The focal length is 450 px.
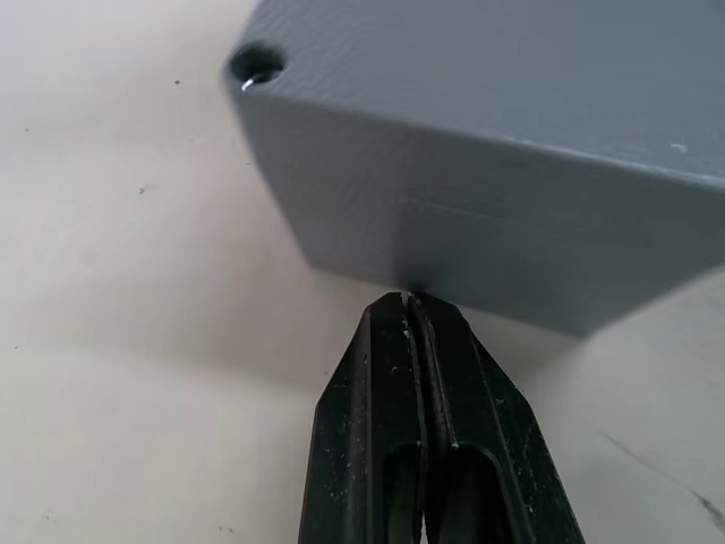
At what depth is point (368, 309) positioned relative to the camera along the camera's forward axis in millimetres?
83

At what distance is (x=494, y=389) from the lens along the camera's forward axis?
64 millimetres

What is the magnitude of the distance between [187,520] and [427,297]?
0.061m

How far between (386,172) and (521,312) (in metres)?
0.047

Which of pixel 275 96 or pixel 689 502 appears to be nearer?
pixel 275 96

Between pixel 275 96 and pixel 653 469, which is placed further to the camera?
pixel 653 469

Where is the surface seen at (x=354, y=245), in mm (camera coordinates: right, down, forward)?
(-2, -5, 82)

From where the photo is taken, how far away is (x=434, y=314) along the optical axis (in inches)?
3.07

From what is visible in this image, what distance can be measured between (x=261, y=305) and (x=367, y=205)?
0.043 m

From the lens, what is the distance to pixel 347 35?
0.181ft

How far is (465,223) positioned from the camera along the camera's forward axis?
0.063m

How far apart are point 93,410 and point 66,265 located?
3.7cm

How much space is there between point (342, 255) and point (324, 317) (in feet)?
0.052

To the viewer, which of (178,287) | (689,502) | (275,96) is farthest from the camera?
(178,287)

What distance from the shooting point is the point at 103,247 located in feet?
0.355

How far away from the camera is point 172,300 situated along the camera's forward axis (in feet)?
0.330

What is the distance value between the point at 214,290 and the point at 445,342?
2.21 inches

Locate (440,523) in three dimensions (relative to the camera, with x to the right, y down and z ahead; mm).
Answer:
(11, 35, 62)

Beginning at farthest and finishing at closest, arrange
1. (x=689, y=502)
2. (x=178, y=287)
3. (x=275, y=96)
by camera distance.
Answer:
(x=178, y=287) > (x=689, y=502) > (x=275, y=96)

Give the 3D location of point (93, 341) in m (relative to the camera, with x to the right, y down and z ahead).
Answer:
(-0.060, 0.016, 0.098)

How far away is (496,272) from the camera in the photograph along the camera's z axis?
0.074 metres

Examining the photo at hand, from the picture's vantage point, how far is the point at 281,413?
89 mm

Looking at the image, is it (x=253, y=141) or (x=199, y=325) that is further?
(x=199, y=325)
